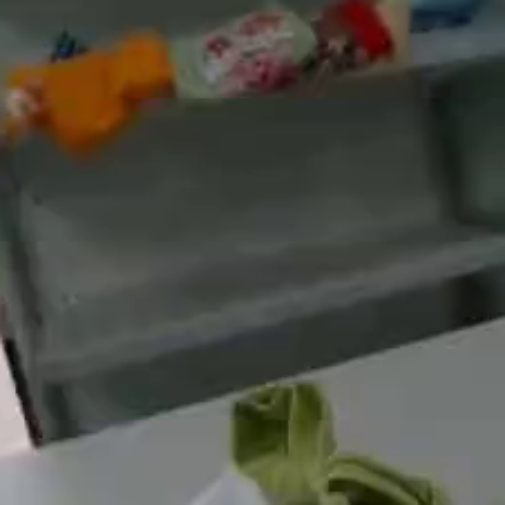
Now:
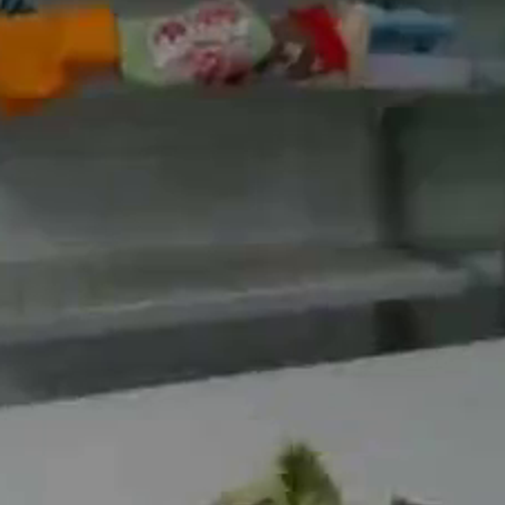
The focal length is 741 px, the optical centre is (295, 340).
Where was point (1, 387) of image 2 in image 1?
[98, 412]
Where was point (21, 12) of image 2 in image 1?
[75, 54]
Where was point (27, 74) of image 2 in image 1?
[89, 112]
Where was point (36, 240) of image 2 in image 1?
[114, 268]
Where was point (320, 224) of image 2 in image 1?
[382, 211]
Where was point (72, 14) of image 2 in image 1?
[123, 47]
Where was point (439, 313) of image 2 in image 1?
out of view
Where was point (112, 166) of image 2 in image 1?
[175, 186]
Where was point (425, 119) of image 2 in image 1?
[473, 90]
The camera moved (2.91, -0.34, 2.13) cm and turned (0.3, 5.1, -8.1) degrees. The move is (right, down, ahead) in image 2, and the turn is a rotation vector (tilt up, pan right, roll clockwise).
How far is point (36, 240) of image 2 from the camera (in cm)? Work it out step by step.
Same point in image 1: (114, 268)
Lens distortion: small
Without the rotation = (114, 268) rotated by (-0.3, -5.1, 8.1) degrees = (55, 240)
Parallax in x = 55 - 36 = 19 px
Pixels from centre = 55 - 295 = -240 px
Depth = (focal length * move right - pixels from centre * move ahead) / parallax = (741 * 2.91 - (-240) * 2.13) / 19 = (2156.31 - (-511.2)) / 19 = 2667.51 / 19 = 140.4 cm
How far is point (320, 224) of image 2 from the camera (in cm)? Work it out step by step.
Same point in image 1: (382, 211)
Lens distortion: small
Without the rotation = (382, 211) rotated by (-0.3, -5.1, 8.1) degrees = (333, 225)
Parallax in x = 333 - 320 = 13 px
Pixels from centre = 333 - 295 = 38 px
Depth = (focal length * move right - pixels from centre * move ahead) / parallax = (741 * 2.91 - 38 * 2.13) / 13 = (2156.31 - 80.94) / 13 = 2075.37 / 13 = 159.6 cm
